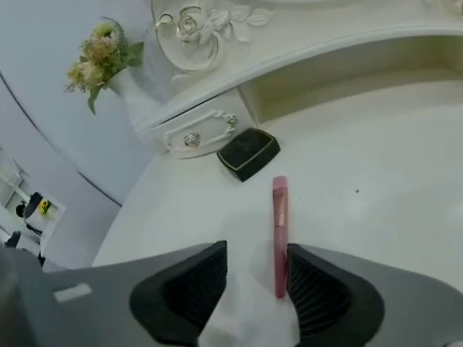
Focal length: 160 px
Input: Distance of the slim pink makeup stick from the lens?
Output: 12.2cm
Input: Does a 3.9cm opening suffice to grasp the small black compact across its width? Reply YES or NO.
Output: NO
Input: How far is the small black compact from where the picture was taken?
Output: 18.7cm
